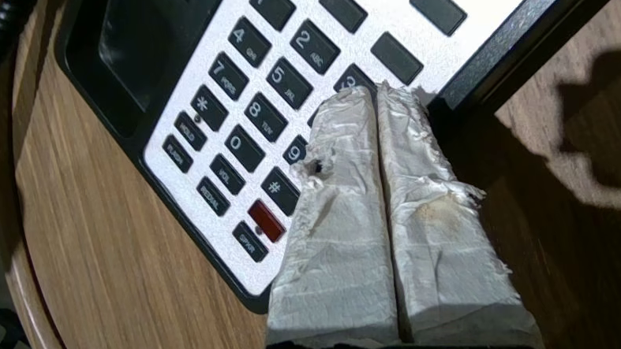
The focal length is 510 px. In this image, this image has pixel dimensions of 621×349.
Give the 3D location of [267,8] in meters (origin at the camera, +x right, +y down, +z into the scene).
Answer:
(-0.013, -0.050, 0.148)

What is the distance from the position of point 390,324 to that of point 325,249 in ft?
0.053

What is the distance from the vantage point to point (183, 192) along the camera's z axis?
19.4 cm

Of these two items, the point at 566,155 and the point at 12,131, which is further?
the point at 12,131

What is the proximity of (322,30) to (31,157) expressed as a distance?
218 mm

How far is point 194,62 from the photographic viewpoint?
0.561 feet

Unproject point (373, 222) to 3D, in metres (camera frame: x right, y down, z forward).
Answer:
(0.010, 0.008, 0.086)

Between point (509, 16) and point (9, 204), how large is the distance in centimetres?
29.3

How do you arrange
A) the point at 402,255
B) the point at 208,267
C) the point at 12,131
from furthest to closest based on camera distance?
the point at 12,131 → the point at 208,267 → the point at 402,255

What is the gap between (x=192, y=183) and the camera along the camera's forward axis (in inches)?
7.45

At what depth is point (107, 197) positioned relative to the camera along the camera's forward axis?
26.1 cm

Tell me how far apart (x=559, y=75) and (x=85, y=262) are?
0.248 m

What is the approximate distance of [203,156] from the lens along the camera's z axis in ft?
0.597

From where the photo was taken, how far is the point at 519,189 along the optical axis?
16.4 cm

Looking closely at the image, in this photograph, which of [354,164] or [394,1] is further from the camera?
[394,1]

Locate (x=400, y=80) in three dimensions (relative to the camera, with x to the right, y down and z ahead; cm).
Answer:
(2.4, -2.5, 13.3)

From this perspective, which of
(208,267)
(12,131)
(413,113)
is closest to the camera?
(413,113)

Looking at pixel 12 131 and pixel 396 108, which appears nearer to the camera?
pixel 396 108

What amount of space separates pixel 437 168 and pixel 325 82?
6.0cm

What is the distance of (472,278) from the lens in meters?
0.076

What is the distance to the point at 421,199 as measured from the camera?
0.291 feet

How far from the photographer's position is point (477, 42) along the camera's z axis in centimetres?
12.0

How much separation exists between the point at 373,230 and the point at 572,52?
4.10 inches
